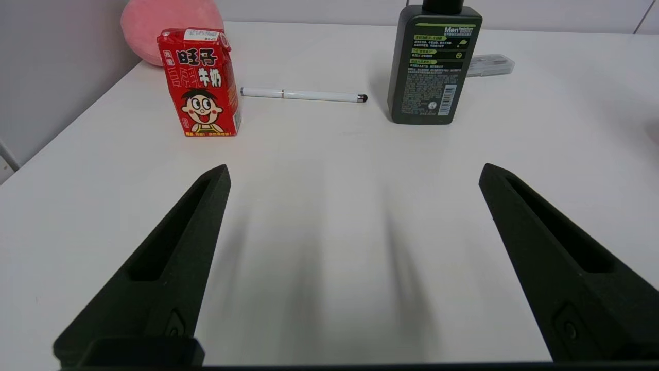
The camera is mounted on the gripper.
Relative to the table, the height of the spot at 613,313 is 4.5 inches.
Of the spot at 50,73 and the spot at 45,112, the spot at 50,73 is higher.
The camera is 6.9 inches above the table.
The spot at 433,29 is 3.6 inches above the table.
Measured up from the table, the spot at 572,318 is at 4.1 inches.
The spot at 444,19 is 3.9 inches above the table.
